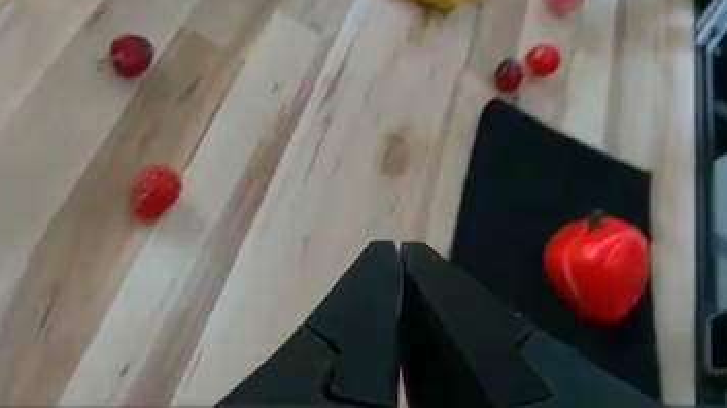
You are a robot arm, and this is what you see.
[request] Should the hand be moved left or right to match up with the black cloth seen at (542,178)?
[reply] right
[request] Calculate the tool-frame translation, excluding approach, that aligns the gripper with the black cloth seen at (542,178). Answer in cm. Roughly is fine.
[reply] 12 centimeters to the right / 11 centimeters down
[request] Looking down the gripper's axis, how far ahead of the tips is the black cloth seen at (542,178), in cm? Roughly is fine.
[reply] around 32 centimeters
